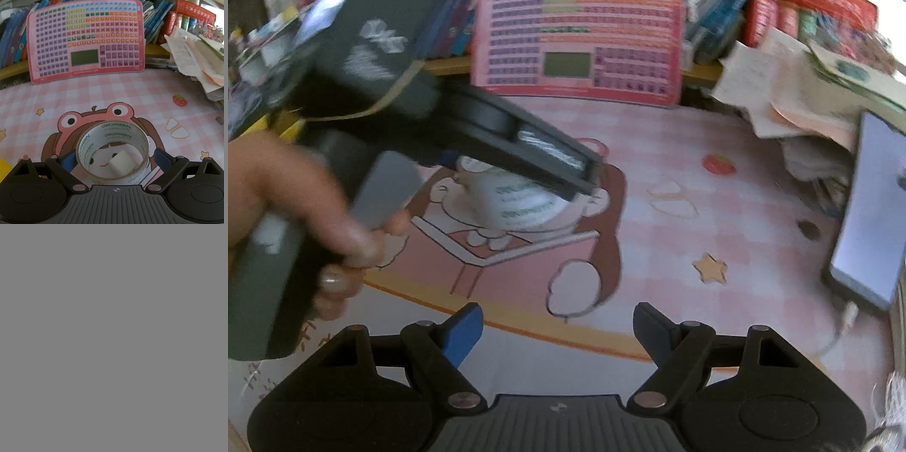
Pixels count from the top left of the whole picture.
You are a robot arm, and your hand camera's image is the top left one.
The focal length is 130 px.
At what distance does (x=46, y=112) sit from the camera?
9.34 inches

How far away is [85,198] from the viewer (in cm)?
5.0

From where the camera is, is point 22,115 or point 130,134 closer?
point 130,134

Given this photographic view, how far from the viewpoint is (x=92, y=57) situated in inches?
11.94

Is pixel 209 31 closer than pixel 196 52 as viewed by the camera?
No

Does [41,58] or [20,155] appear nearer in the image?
[20,155]

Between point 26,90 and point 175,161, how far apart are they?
1.209 ft

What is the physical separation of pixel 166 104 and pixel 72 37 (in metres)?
0.277

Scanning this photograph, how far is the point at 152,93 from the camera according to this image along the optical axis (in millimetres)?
277

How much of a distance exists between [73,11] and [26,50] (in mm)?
208

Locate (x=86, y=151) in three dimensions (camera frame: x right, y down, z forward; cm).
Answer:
(-3.3, 5.0, 15.8)

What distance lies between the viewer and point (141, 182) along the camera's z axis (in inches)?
5.97

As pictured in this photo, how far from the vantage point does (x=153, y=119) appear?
22.6cm

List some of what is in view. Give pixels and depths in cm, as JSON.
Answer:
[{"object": "pink cartoon desk mat", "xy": [134, 96], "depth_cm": 26.8}, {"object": "pink button board", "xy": [86, 39], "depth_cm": 28.2}]

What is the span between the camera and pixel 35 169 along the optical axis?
0.069 metres

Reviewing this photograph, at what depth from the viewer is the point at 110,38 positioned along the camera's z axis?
0.289 meters

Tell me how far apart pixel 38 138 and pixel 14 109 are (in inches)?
5.15

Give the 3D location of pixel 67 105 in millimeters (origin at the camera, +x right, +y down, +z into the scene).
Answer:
(-91, -14, 251)
